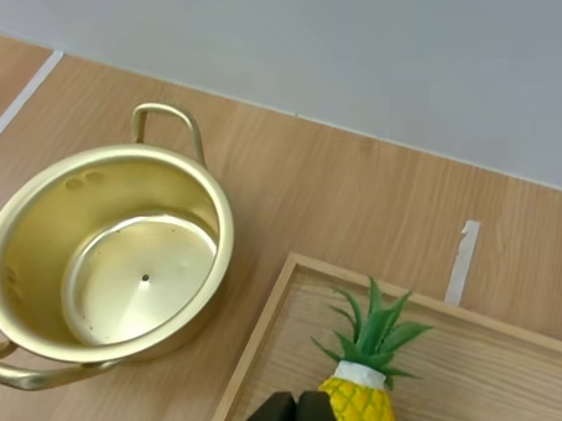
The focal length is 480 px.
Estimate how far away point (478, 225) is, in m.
0.413
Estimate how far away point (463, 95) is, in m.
0.372
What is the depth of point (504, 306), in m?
0.382
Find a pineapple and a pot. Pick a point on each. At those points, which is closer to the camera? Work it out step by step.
Pineapple: at (357, 386), depth ≈ 29.3 cm
Pot: at (104, 260), depth ≈ 38.9 cm
Comparison: 29.3 < 38.9
Closer to the camera: pineapple
